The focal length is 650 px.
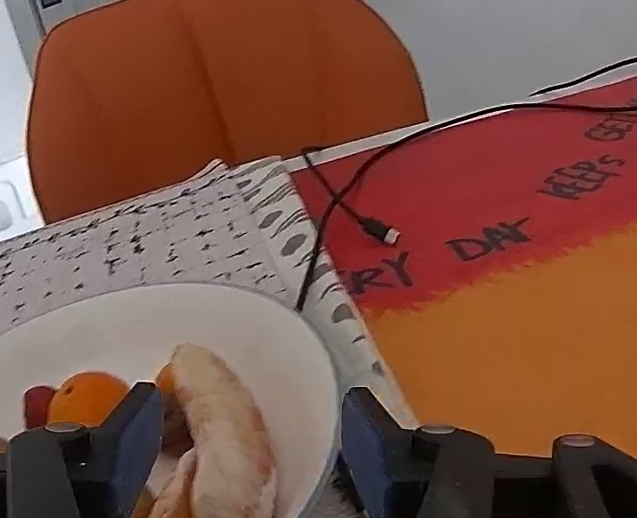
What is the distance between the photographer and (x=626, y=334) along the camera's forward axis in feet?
0.898

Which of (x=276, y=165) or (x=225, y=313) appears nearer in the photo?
(x=225, y=313)

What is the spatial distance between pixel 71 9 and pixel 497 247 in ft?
4.878

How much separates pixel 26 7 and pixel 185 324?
1503mm

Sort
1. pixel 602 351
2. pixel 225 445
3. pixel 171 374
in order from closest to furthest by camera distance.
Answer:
pixel 225 445 → pixel 171 374 → pixel 602 351

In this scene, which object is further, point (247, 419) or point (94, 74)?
point (94, 74)

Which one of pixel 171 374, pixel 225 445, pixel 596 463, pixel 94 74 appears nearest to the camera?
pixel 596 463

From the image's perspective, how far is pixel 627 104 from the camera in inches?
19.88

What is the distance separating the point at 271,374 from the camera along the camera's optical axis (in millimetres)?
255

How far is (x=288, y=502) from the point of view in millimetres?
186

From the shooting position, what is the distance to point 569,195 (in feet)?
1.294

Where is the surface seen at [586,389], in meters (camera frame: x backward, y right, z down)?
(-0.251, 0.112, 0.054)

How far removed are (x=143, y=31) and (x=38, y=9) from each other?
37.30 inches

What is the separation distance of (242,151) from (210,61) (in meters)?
0.121

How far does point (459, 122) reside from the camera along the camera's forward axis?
54.2 centimetres

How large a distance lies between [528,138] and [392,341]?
0.256 m

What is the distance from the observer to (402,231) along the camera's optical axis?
0.399 meters

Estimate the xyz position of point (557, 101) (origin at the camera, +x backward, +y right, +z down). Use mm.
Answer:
(-548, 217, -138)

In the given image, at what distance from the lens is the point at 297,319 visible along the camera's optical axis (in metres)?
0.261

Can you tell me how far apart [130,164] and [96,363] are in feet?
1.538

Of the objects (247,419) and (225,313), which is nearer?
(247,419)

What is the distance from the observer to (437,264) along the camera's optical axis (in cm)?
35.7

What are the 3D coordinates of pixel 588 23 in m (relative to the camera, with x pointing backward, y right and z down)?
(-0.810, 0.381, -0.321)
